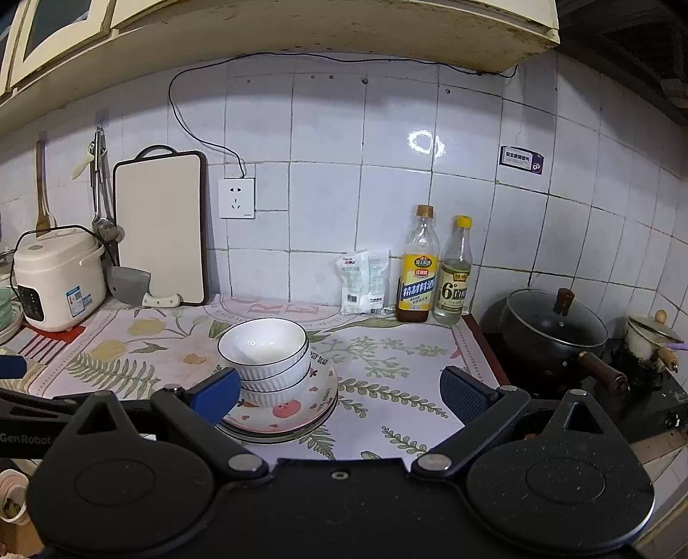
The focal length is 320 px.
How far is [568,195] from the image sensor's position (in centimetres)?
65.1

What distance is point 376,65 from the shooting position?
55.4 centimetres

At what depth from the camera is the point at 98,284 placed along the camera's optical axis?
2.236 feet

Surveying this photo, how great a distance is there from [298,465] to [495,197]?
2.529 feet

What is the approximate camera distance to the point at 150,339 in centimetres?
59.7

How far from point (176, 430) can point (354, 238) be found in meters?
0.683

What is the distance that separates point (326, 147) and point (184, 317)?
1.648 feet

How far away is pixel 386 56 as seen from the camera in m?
0.537

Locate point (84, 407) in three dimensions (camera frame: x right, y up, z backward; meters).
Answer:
(-0.073, -0.031, -0.066)

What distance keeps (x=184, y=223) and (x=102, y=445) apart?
0.726 metres

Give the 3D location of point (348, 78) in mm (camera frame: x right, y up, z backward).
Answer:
(15, 480, -569)

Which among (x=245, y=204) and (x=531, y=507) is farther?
(x=245, y=204)

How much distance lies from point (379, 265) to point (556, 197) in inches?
20.00

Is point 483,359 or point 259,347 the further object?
point 483,359

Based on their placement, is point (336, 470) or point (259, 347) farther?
point (259, 347)

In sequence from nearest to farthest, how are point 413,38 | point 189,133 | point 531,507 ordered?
1. point 531,507
2. point 413,38
3. point 189,133

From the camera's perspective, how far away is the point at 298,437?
1.299ft

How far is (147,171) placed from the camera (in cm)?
62.6

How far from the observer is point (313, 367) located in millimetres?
507

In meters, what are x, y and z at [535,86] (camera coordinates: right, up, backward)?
(0.469, 0.517, -0.537)

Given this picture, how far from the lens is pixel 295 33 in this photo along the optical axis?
1.387ft

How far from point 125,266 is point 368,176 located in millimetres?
656

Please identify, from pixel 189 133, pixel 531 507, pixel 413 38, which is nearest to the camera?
pixel 531 507
